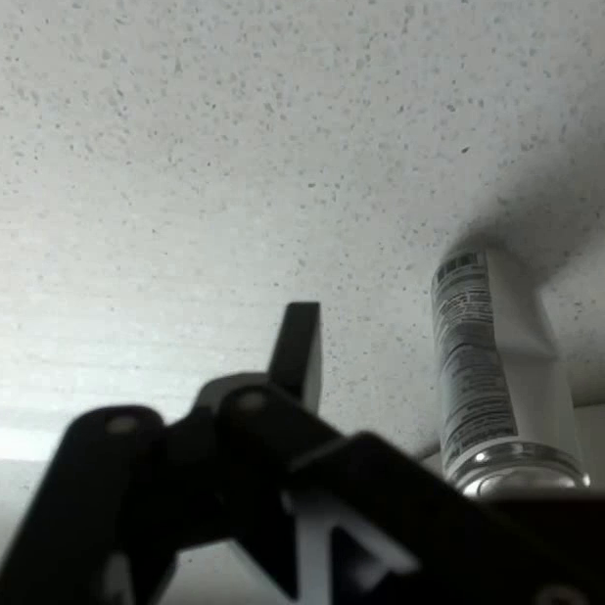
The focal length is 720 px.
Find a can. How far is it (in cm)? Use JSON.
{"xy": [508, 420], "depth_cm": 28.2}
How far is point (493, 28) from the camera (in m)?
0.33
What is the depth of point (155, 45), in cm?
33.8
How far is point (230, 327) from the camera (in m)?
0.43
